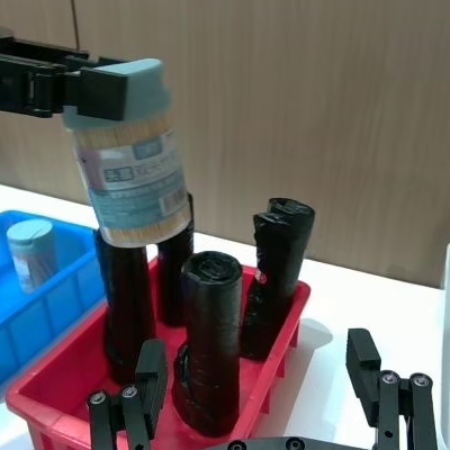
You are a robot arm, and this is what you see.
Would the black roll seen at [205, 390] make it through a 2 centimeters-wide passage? no
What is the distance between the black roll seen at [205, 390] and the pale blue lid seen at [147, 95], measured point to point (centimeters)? 24.9 centimeters or so.
